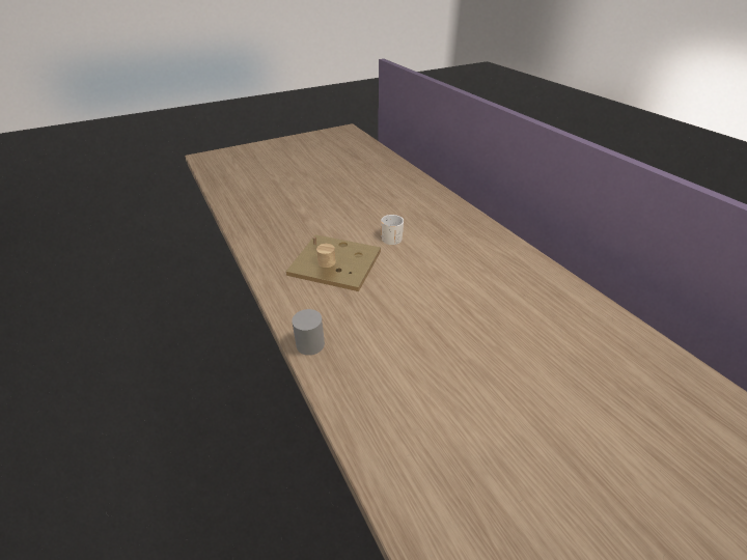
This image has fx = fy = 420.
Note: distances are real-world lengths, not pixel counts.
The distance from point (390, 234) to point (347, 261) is 11.8 cm.
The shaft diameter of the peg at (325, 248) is 3.5 cm.
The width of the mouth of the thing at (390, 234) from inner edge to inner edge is 4.5 cm.
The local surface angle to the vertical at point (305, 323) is 90 degrees.
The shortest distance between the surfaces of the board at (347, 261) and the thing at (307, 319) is 12.5 cm.
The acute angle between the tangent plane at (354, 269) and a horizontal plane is 1 degree.
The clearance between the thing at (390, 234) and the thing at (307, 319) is 29.2 cm.
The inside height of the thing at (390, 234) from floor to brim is 4.2 cm.
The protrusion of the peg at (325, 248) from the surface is 3.4 cm.
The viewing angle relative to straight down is 50 degrees.
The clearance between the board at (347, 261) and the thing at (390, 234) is 3.0 cm.
